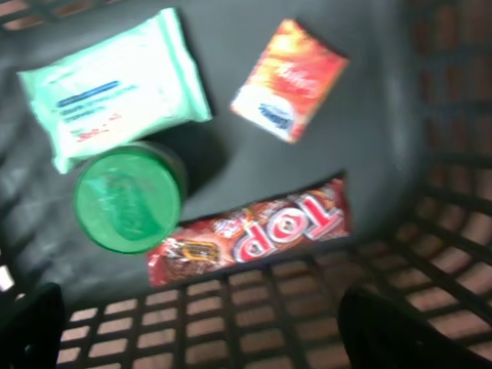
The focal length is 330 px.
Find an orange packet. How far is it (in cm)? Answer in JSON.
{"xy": [297, 70], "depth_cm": 25.4}
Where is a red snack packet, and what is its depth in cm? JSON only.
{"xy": [232, 239], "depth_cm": 27.5}
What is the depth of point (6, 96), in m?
0.268
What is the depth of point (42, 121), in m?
0.263
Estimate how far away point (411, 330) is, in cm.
6.5
